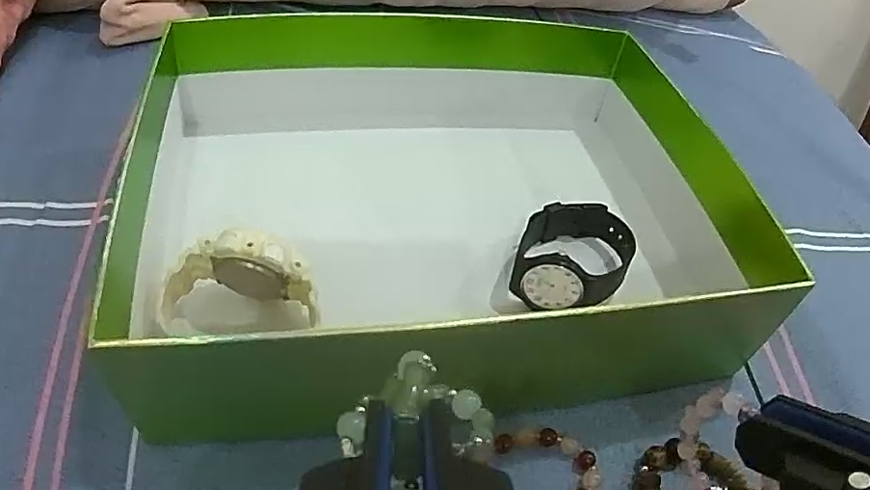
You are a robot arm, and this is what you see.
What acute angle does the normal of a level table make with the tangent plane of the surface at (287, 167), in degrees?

About 89 degrees

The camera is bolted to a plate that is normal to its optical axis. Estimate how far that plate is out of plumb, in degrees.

About 46 degrees

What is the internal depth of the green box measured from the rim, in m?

About 0.07 meters

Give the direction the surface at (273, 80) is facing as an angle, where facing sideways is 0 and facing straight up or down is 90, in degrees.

About 4 degrees

